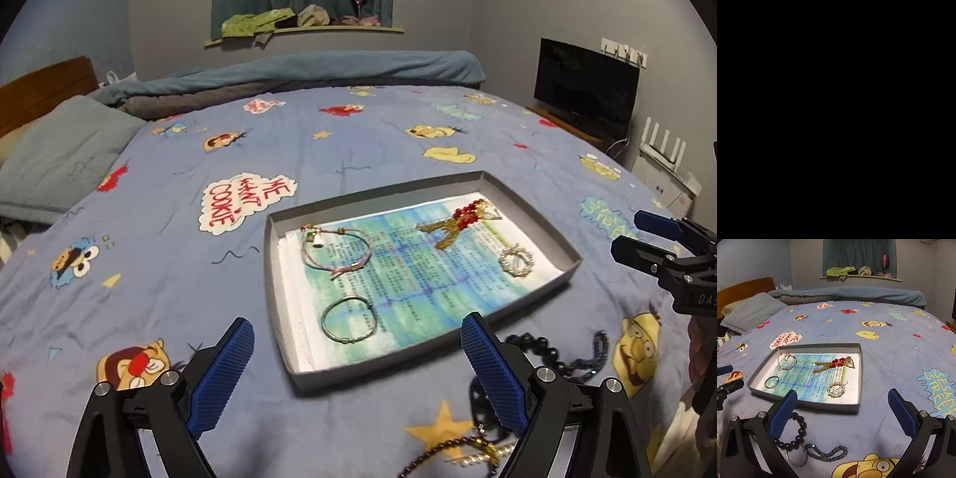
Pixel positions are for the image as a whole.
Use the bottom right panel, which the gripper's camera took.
viewer distance to the spot at (887, 282): 1.677 m.
viewer distance to the spot at (911, 292): 0.832 m.
viewer distance to the spot at (803, 320): 0.665 m.
viewer distance to the spot at (849, 262): 1.952 m.
viewer distance to the blue cartoon-print quilt located at (889, 357): 0.310 m.
viewer distance to the spot at (860, 366): 0.279 m.
